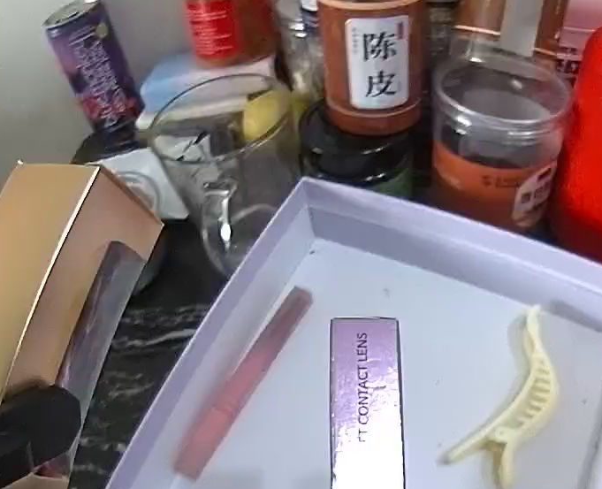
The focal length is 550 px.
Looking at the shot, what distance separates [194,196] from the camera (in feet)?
1.041

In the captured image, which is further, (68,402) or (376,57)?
(376,57)

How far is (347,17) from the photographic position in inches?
10.59

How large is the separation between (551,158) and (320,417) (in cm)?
20.4

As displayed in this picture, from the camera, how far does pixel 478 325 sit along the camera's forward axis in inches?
12.34

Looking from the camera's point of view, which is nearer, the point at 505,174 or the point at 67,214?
the point at 67,214

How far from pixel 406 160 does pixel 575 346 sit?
0.156 m

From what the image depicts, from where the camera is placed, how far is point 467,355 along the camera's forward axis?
30.2cm

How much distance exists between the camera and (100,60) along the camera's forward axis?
0.451 meters

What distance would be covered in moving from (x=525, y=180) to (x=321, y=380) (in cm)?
17.0

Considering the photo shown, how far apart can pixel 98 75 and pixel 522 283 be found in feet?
1.291

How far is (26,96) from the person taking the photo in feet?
1.726

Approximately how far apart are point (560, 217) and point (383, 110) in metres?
0.135

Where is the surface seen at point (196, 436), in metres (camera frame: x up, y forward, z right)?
(-0.104, 0.286, -0.060)

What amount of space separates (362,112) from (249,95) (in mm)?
112

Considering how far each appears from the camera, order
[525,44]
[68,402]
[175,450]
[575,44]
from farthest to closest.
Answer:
1. [575,44]
2. [175,450]
3. [525,44]
4. [68,402]

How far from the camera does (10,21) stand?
1.499ft

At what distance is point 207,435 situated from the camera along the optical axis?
0.937ft

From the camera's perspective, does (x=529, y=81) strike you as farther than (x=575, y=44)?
No

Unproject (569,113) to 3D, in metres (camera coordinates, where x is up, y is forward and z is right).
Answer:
(0.083, 0.282, 0.149)

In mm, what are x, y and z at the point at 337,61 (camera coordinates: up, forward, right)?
(105, 297, 17)

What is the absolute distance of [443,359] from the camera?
303 mm

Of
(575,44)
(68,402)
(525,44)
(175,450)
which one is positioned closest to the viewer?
(68,402)
